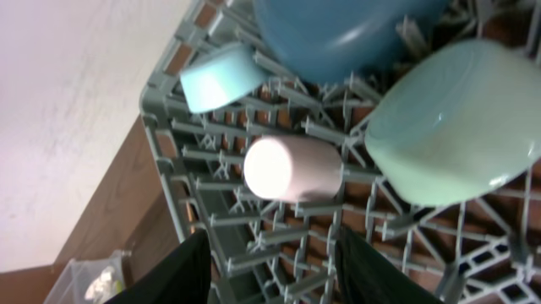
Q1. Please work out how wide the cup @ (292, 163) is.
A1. 6.1 centimeters

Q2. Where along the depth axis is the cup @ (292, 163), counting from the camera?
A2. 23.7 centimeters

